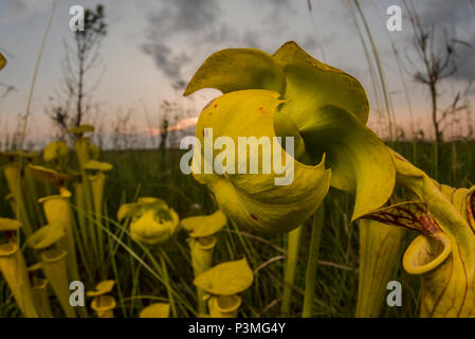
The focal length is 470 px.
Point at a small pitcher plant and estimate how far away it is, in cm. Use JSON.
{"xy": [203, 245], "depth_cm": 64.9}
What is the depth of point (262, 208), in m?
0.300
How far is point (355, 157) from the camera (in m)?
0.325
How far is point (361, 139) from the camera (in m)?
0.312
